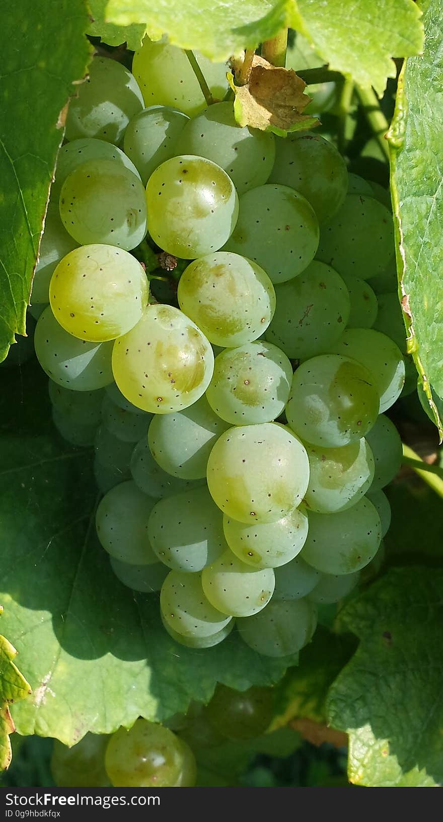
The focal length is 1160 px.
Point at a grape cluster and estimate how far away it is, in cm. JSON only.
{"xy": [279, 341], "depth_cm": 18.0}
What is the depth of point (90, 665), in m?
0.21
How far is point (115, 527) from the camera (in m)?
0.20
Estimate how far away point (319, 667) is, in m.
0.24
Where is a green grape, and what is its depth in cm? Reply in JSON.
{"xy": [163, 361], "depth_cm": 16.5}
